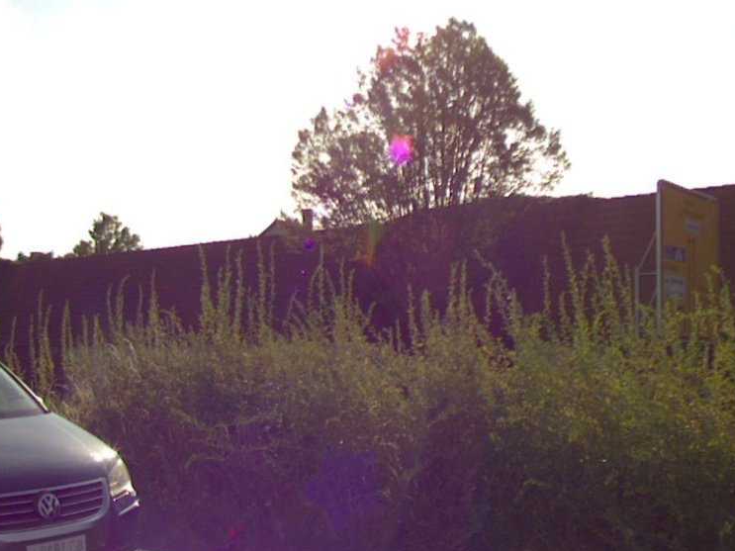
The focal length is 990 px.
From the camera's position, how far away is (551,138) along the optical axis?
29098 mm

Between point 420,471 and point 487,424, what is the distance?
0.55 meters

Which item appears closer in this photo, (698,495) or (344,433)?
(698,495)

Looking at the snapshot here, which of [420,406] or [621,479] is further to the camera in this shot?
[420,406]

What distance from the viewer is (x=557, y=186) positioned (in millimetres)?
28939

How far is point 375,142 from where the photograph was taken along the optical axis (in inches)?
1106

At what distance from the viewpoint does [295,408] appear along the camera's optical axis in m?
8.25

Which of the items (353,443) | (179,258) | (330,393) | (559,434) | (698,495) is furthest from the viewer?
(179,258)

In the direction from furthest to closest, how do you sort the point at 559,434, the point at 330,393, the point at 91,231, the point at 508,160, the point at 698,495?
the point at 91,231 → the point at 508,160 → the point at 330,393 → the point at 559,434 → the point at 698,495

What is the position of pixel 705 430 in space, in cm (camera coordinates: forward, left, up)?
(585, -193, -87)

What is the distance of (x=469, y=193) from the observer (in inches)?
1067

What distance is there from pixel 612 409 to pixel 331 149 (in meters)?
21.3

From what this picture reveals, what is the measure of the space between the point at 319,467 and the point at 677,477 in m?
2.82

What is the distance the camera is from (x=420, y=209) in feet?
89.1

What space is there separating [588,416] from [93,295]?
3741cm

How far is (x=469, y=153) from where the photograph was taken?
1075 inches

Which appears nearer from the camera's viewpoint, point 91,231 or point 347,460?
point 347,460

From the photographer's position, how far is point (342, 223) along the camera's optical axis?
1050 inches

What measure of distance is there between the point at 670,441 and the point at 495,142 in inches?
1058

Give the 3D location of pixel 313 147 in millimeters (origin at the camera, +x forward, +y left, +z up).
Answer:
(29630, 1662, 3699)

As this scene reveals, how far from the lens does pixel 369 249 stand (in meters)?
27.9

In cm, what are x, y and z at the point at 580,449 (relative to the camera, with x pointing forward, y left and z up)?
(608, -127, -102)

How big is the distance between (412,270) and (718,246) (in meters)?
9.74
